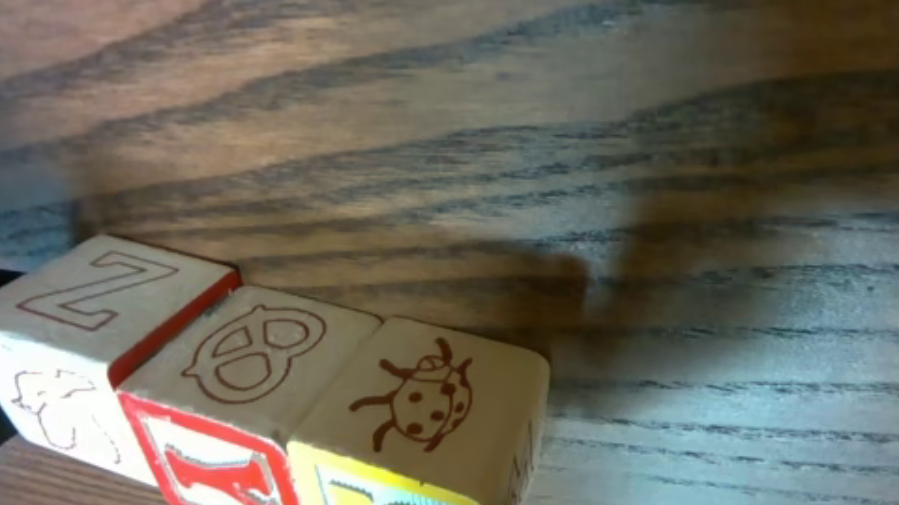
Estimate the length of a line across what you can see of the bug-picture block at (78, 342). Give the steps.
Actual size ~ 3.9 cm
Edges: (36, 441), (122, 240)
Size in pixels = sqrt((122 - 36)**2 + (441 - 240)**2) = 219 px
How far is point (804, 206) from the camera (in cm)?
7.4
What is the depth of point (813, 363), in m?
0.086
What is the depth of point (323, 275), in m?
0.105
